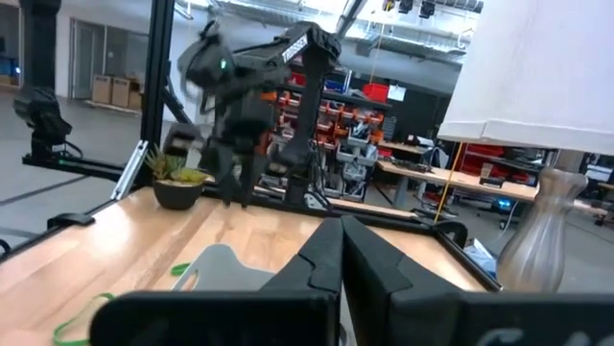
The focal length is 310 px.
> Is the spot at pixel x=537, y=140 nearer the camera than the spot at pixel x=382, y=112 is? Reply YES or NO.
YES
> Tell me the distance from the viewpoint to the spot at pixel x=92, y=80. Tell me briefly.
Roughly 4.79 metres from the viewpoint.
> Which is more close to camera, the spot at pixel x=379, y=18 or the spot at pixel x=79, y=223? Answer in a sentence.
The closer one is the spot at pixel x=79, y=223.
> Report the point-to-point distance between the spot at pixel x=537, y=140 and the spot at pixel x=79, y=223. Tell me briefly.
Somewhere around 0.61 metres.
